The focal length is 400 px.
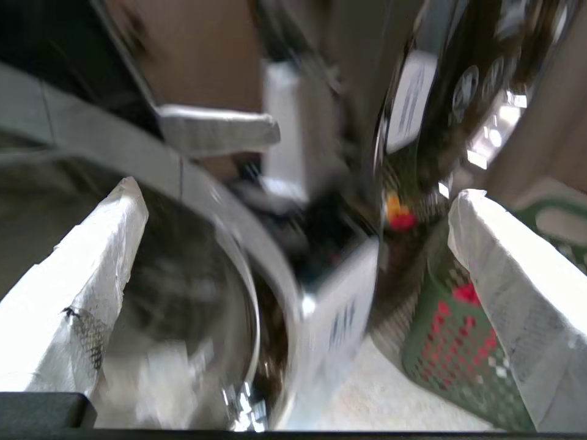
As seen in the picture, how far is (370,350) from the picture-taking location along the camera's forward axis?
2.830 feet

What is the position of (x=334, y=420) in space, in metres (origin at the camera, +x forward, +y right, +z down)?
(0.750, 0.076, 0.378)

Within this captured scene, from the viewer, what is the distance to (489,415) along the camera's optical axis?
0.75 meters

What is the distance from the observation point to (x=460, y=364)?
2.274 feet

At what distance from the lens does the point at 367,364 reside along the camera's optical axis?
33.30 inches

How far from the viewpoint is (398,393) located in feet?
2.64

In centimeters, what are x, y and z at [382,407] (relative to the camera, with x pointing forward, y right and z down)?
(77.9, 17.1, 36.5)

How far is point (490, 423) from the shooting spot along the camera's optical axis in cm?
75.0

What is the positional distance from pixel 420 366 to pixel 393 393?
0.319 ft

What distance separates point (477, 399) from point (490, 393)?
41 mm

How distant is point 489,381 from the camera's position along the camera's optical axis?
689 mm

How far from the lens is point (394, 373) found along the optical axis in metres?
0.83

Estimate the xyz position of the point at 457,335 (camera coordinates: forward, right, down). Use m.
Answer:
(0.646, 0.257, 0.182)

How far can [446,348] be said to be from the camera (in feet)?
2.24
